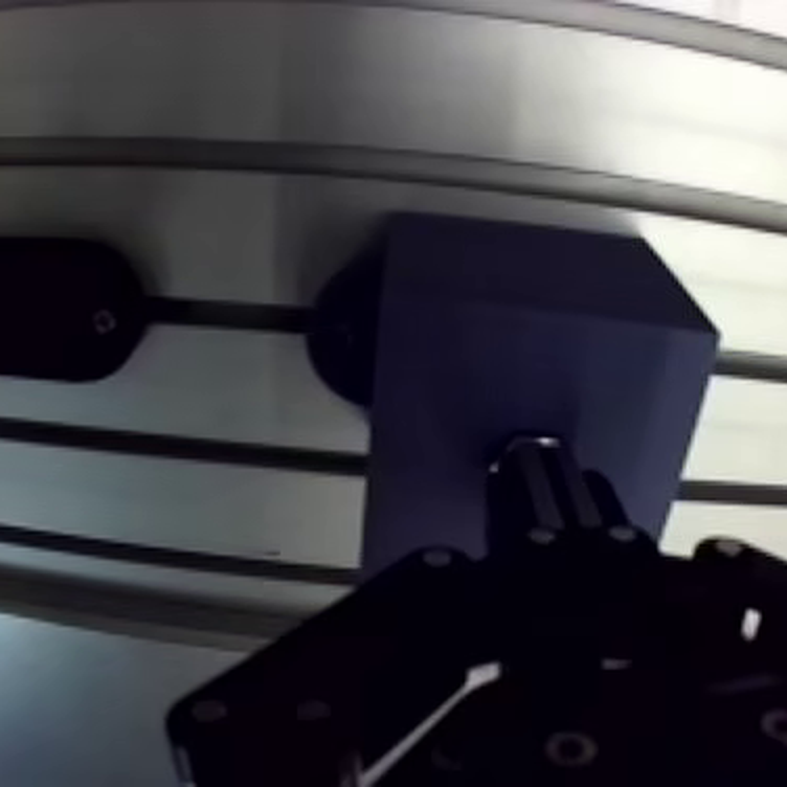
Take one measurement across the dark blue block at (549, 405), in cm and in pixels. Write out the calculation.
Real size: about 7.3 cm
Endpoints: (372, 392), (696, 417)
Size in the image = sqrt((696 - 372)^2 + (417 - 392)^2) = 325 px
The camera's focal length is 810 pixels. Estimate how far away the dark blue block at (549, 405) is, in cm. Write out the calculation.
Depth = focal length * real size / size in the image = 810 * 7.3 / 325 = 18.2 cm
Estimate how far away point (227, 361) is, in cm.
25.0
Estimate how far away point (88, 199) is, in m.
0.225
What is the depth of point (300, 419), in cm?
25.9
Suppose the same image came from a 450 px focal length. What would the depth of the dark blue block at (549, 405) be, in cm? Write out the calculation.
Depth = focal length * real size / size in the image = 450 * 7.3 / 325 = 10.1 cm
